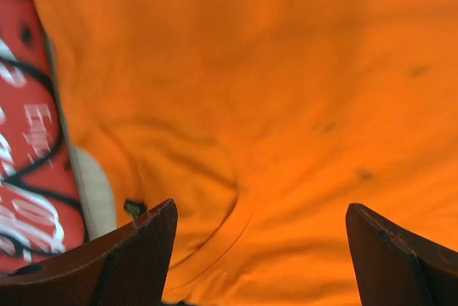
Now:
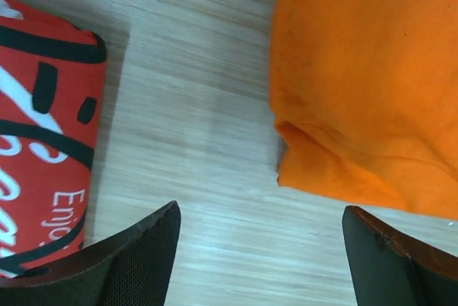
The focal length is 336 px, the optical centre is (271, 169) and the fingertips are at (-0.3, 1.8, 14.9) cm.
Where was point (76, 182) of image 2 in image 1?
[40, 104]
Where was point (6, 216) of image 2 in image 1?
[1, 139]
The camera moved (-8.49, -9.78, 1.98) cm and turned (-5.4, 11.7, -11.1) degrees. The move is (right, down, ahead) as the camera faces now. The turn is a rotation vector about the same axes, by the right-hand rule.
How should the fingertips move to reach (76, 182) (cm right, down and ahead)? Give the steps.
In image 1: (40, 104)
Lens distortion: small
With the camera's turn undone = (40, 104) rotated by (5.4, -11.7, 11.1) degrees = (-64, -6)
Parallax in y = -6 - 182 = -188 px
Pixels from centre = -6 - 169 = -175 px
Depth = (focal length * move down - pixels from centre * move ahead) / parallax = (336 * (-9.78) - (-175) * 1.98) / (-188) = (-3286.08 - (-346.5)) / (-188) = -2939.58 / (-188) = 15.6 cm
Right of the camera = (x - centre x) * depth / focal length = (76 - 271) * 15.6 / 336 = -9.1 cm
Down from the camera = (y - centre y) * depth / focal length = (182 - 169) * 15.6 / 336 = 0.6 cm
Offset = (right, down, depth) - fingertips = (-9.1, 0.6, 15.6) - (-0.3, 1.8, 14.9) = (-8.8, -1.2, 0.7) cm
Is that point where the fingertips would close? no
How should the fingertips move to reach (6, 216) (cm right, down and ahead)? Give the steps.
In image 1: (1, 139)
Lens distortion: small
With the camera's turn undone = (1, 139) rotated by (5.4, -11.7, 11.1) degrees = (-127, 24)
Parallax in y = 24 - 216 = -192 px
Pixels from centre = 24 - 169 = -145 px
Depth = (focal length * move down - pixels from centre * move ahead) / parallax = (336 * (-9.78) - (-145) * 1.98) / (-192) = (-3286.08 - (-287.1)) / (-192) = -2998.98 / (-192) = 15.6 cm
Right of the camera ~ -12.5 cm
Down from the camera ~ 2.2 cm
Offset = (right, down, depth) - fingertips = (-12.5, 2.2, 15.6) - (-0.3, 1.8, 14.9) = (-12.2, 0.4, 0.7) cm
Is that point where the fingertips would close? no
